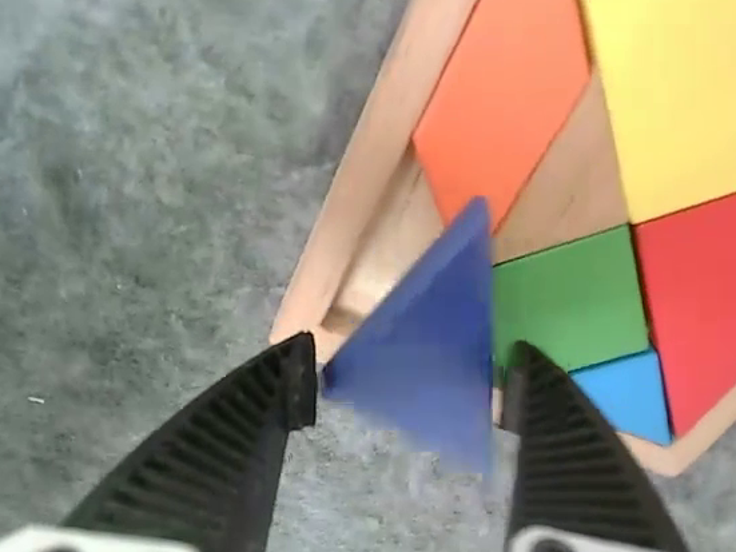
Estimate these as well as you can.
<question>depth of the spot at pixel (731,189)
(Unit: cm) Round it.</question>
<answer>13</answer>
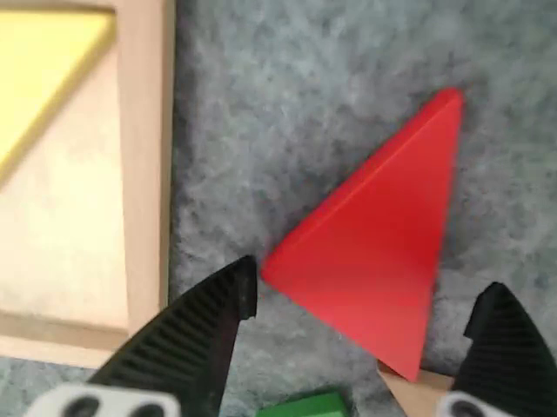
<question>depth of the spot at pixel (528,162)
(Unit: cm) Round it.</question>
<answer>10</answer>
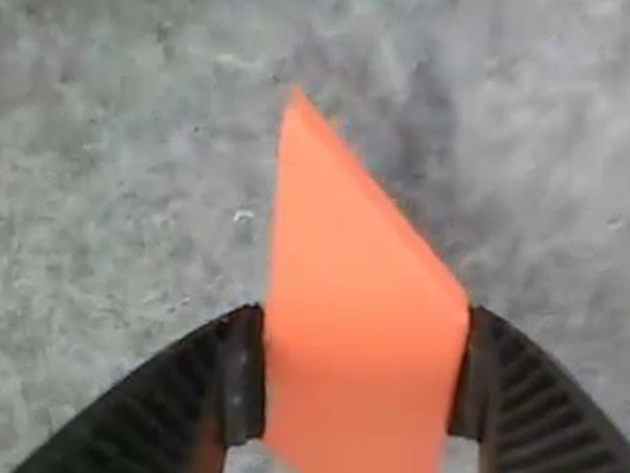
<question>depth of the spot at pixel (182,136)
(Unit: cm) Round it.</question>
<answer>13</answer>
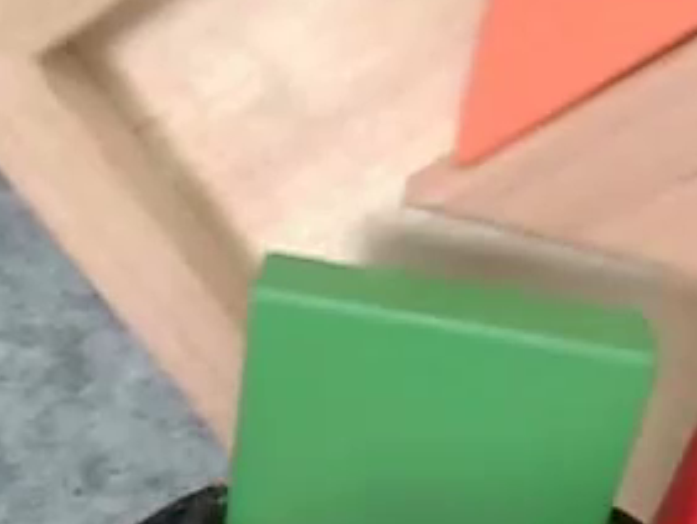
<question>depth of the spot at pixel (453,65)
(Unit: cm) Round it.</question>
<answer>11</answer>
